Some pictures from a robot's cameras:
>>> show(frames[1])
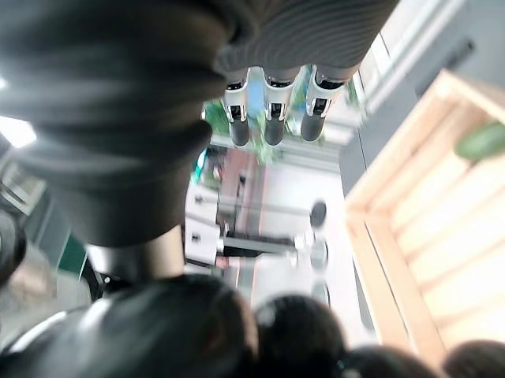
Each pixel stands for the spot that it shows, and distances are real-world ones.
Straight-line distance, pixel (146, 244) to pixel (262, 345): 5.4 cm.
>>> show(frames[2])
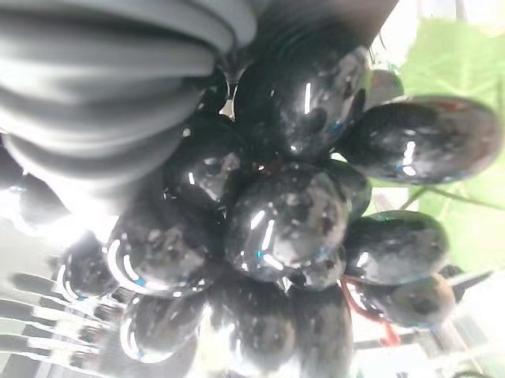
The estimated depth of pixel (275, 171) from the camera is 7.0 cm.
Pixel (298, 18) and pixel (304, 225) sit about 5.1 cm from each other.
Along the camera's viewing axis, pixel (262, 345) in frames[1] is 8.9 cm out.
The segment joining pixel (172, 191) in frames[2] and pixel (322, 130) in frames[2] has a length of 4.7 cm.
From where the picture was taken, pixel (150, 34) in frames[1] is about 4.6 cm away.
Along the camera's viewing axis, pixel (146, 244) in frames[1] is 8.1 cm out.
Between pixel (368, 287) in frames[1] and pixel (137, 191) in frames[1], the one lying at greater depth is pixel (368, 287) in frames[1].
